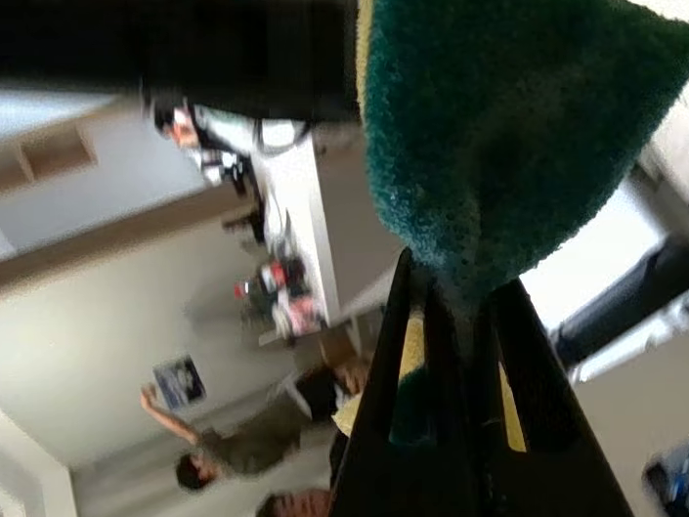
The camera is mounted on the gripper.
The distance from the camera to the spot at (95, 478) is 428 cm.
The extra depth of the spot at (124, 399) over the spot at (295, 280) is 241 cm.
The distance between the lens and the spot at (634, 332) is 40 cm.
Comparing how far the spot at (326, 286) and the spot at (72, 467) are from the camera, the farther is the spot at (72, 467).
The z-distance from the camera to the spot at (131, 287) is 371 cm.
